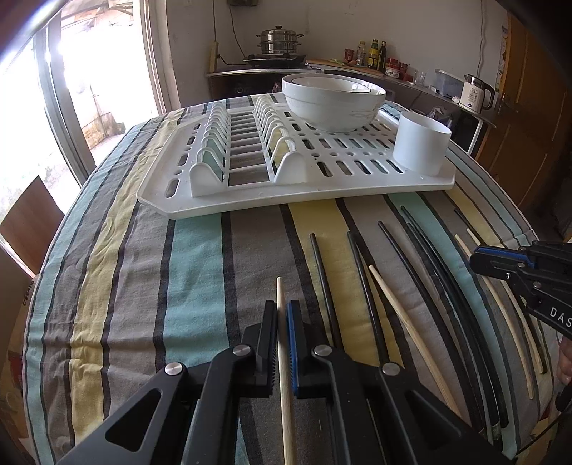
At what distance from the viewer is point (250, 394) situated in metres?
0.066

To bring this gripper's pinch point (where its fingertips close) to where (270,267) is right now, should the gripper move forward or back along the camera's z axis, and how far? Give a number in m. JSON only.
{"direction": "forward", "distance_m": 0.023}

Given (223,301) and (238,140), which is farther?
(238,140)

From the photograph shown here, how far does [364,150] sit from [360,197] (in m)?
0.099

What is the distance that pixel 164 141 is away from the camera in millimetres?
300

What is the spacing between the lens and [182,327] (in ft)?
0.412

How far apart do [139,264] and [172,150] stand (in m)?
0.184

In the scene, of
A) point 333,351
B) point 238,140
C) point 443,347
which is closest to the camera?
point 333,351

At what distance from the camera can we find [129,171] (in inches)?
9.83

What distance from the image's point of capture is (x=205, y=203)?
0.178 m

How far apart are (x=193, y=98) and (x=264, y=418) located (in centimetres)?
152.0

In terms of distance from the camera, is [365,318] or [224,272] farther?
[224,272]

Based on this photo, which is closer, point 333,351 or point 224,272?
point 333,351

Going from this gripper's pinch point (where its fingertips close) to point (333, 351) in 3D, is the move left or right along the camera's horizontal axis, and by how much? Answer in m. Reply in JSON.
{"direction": "right", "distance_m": 0.020}

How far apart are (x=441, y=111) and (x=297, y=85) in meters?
1.477

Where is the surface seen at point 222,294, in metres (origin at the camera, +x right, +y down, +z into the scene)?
(-0.041, 0.029, 0.141)

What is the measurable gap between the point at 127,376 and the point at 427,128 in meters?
0.342

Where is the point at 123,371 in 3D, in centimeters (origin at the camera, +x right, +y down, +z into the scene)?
(-10.8, 8.1, 10.2)

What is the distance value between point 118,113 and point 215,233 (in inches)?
101.29

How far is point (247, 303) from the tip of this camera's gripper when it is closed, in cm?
2.4

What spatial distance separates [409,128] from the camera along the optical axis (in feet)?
0.618

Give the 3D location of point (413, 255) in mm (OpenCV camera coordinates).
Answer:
(108, 4, 159)

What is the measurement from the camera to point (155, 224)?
18.2 centimetres

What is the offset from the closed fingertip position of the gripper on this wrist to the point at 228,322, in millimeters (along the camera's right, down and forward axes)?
(-34, 10, -1)

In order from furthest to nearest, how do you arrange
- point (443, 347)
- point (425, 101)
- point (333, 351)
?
point (425, 101) → point (443, 347) → point (333, 351)

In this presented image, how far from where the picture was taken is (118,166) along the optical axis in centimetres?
26.7

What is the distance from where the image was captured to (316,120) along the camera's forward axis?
258mm
